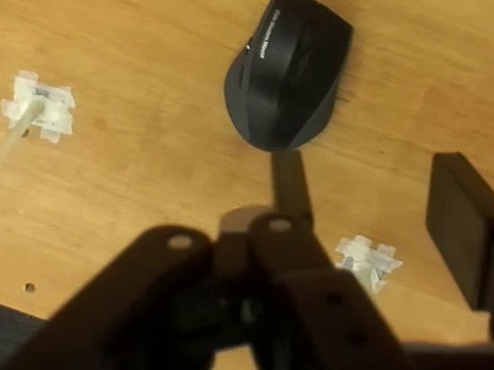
The mouse length in centimeters? Round it. Just the number.
10

Set the gripper width for the mouse: how wide is it in centimeters? Round it. Just the number.
7

How far back from the lens is the mouse in centimeters? Round it. Just the number.
40

